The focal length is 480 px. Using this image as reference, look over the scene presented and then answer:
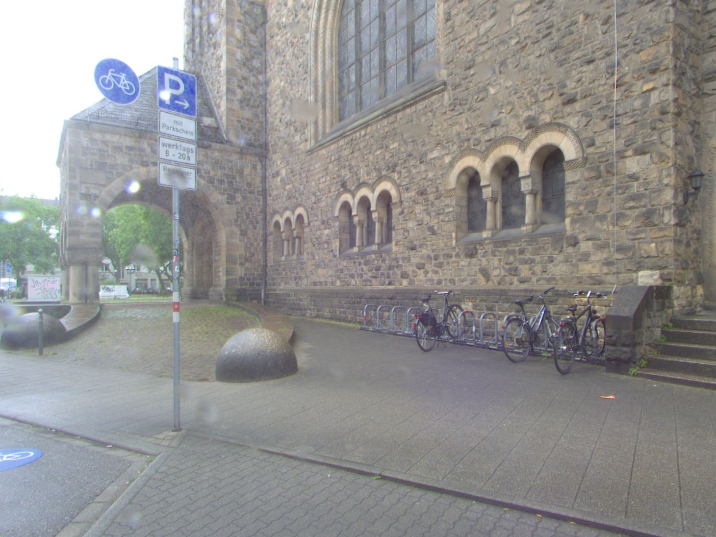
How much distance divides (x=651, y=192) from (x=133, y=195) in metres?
21.9

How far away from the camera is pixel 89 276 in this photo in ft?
56.7

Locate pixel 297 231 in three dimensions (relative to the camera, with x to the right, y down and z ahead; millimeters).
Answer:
(-2271, -1333, 18415)

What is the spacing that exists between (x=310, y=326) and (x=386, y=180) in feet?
15.2

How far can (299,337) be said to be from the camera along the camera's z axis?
470 inches

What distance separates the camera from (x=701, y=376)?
6022mm

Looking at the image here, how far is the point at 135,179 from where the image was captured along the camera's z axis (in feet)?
59.2

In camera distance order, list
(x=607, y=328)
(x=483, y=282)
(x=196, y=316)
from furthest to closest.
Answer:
(x=196, y=316)
(x=483, y=282)
(x=607, y=328)

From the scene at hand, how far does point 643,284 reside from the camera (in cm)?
759

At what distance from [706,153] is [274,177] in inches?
607

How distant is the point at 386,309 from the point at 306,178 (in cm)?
668

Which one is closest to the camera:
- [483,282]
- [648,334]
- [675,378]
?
[675,378]

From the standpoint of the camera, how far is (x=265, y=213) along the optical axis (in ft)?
67.4

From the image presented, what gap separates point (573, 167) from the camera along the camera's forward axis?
28.4 feet

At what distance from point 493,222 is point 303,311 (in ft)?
29.2

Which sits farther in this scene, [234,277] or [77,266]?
[234,277]

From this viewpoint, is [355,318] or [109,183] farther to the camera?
[109,183]

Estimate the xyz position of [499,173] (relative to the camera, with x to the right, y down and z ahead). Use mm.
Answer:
(3087, -1990, 10446)

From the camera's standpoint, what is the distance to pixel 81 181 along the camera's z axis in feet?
56.1

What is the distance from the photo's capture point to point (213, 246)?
938 inches

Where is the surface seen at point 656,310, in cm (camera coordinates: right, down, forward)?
(435, 58, 685)

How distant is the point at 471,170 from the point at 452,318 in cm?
339

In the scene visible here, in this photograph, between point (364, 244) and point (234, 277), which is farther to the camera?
point (234, 277)
